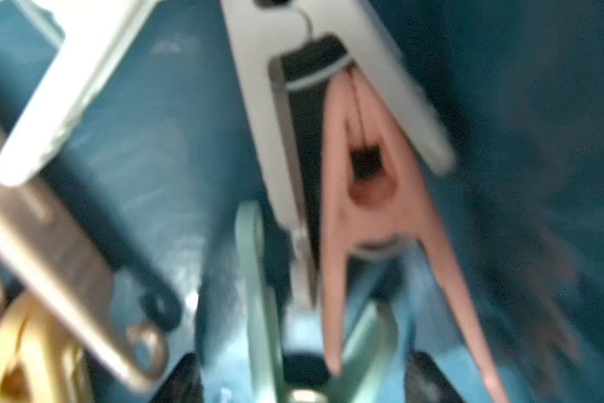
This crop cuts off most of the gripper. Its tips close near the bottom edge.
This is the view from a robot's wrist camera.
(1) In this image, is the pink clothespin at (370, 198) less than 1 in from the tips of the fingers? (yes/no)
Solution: No.
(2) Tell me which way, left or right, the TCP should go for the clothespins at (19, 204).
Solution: Left, that's it.
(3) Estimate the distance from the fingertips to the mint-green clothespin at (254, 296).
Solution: Distance is 2.9 cm.
